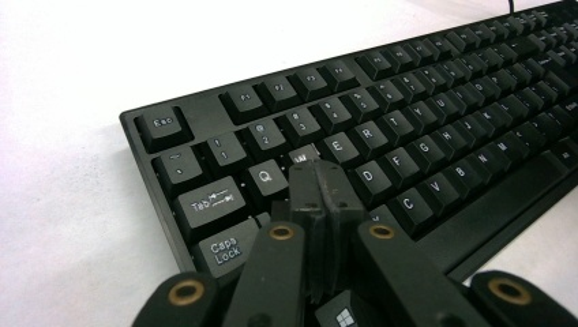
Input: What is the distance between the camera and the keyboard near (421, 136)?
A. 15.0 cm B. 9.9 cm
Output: A
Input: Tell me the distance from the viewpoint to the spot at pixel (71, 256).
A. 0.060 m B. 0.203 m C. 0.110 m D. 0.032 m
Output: C
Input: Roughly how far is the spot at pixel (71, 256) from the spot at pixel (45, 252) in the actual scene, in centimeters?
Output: 0.9 cm.
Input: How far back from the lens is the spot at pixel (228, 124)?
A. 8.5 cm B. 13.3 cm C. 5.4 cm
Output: B
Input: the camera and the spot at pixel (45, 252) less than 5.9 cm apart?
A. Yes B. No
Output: B
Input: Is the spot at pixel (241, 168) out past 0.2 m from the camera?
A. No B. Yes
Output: A
